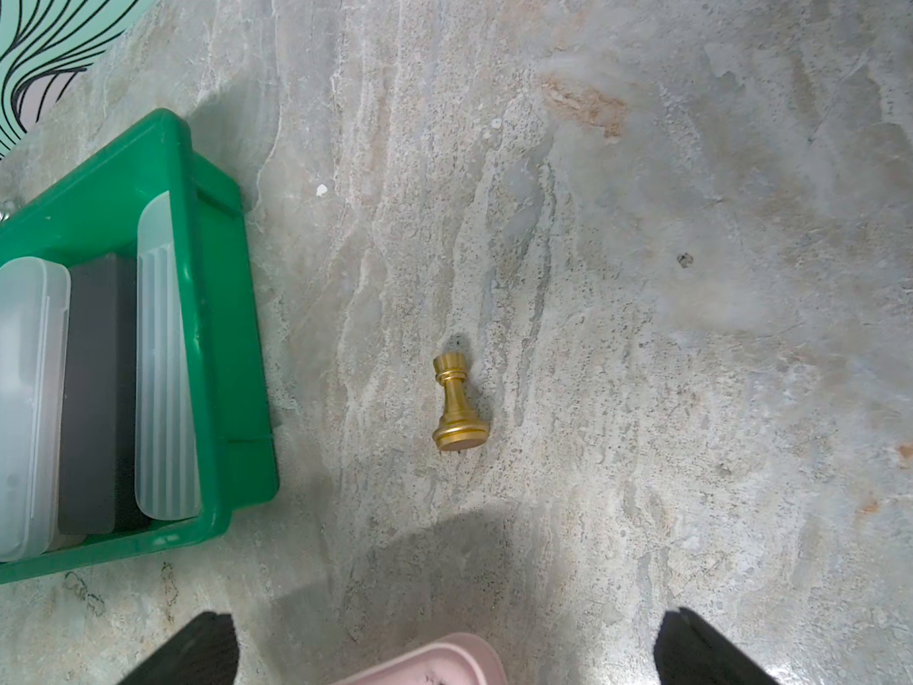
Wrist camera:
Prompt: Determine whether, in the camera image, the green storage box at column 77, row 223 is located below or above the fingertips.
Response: Above.

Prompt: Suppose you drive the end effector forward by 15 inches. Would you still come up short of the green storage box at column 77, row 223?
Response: No.

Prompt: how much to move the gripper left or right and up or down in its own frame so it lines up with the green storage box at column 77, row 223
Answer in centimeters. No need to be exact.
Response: Left: 27 centimeters and up: 4 centimeters.

